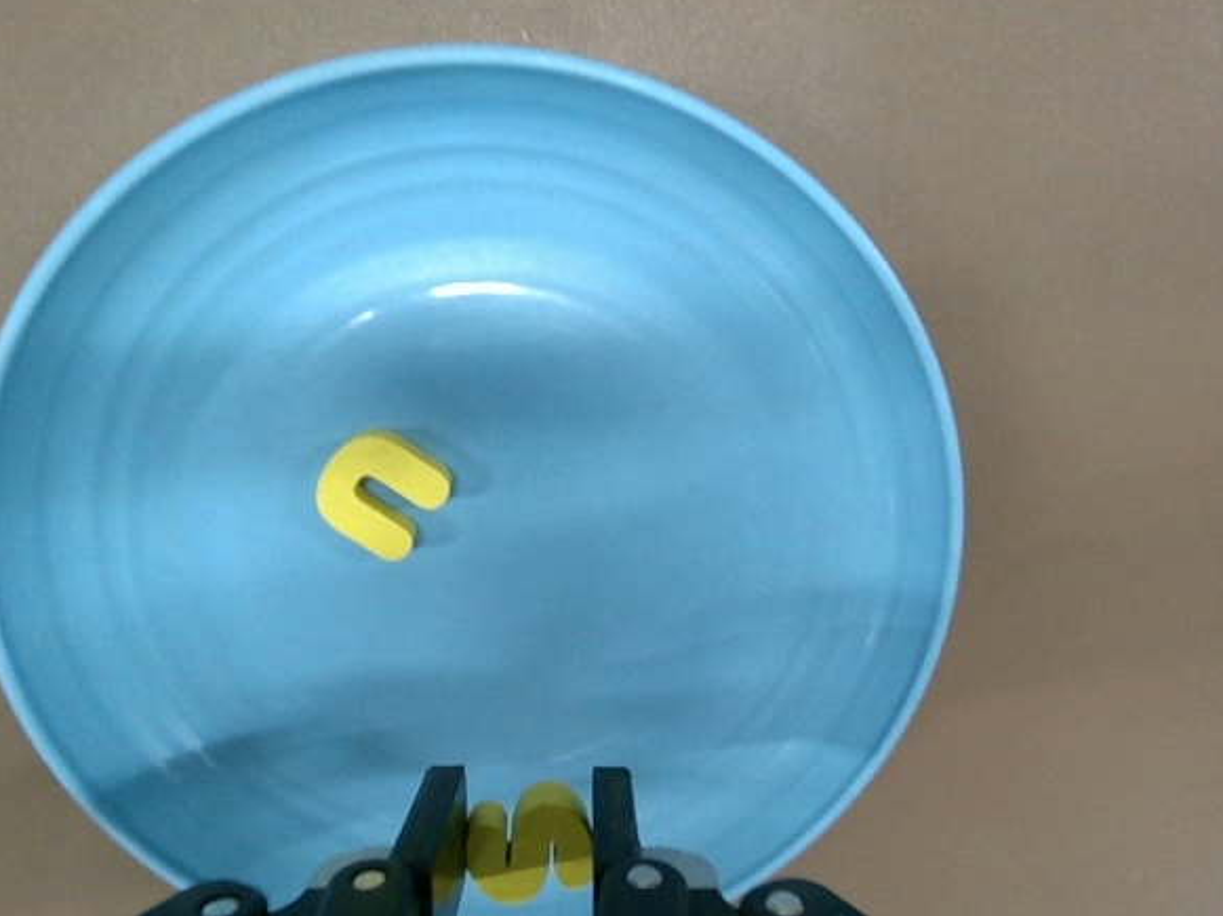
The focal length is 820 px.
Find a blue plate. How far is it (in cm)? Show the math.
Location: (531, 264)
Endpoints: (454, 47), (468, 767)
Apparent size = sqrt((468 - 454)**2 + (767 - 47)**2) = 720 px
Actual size ~ 15.1 cm
Distance = focal length * actual size / apparent size = 820 * 15.1 / 720 = 17.2 cm
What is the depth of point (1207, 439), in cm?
19.7
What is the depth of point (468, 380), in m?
0.17
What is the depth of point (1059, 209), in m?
0.18
